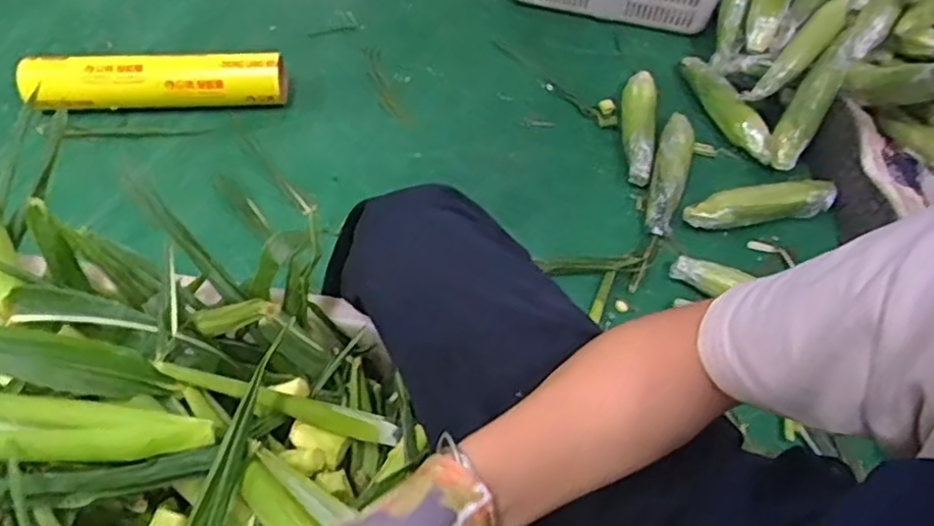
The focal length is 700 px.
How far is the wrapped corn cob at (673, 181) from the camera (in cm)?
117.8
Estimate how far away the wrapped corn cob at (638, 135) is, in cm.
123.6
